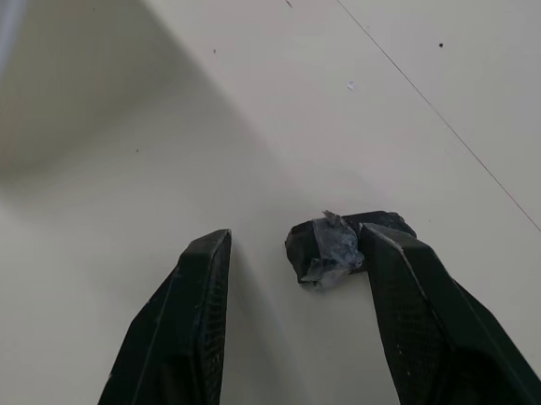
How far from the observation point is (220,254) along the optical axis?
0.303 feet

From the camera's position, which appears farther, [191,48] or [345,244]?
[191,48]

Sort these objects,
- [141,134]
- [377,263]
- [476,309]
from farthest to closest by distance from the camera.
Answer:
[141,134], [377,263], [476,309]

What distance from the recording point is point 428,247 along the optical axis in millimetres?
78

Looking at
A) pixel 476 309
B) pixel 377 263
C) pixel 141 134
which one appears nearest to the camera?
pixel 476 309

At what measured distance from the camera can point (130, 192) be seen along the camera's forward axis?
0.359ft

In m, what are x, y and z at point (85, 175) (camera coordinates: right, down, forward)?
(-0.055, -0.008, 0.108)

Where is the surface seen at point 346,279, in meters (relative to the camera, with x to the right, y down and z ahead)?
(0.023, 0.023, 0.112)

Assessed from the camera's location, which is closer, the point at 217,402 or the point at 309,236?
the point at 217,402

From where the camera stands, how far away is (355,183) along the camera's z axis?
0.127 metres

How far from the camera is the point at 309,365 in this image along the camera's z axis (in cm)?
10.2

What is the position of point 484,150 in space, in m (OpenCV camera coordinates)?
(0.088, -0.021, 0.153)

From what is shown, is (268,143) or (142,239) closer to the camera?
(142,239)

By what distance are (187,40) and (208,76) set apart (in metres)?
0.018

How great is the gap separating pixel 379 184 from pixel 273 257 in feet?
0.155

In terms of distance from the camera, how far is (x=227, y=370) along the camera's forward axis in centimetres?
9.7

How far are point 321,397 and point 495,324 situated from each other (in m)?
0.053

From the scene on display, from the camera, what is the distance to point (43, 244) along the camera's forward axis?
0.100 meters

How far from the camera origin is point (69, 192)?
106 millimetres

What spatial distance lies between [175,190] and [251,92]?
48 mm

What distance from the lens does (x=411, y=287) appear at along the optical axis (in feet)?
0.229

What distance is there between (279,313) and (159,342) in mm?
49

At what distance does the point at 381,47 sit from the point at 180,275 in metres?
0.140
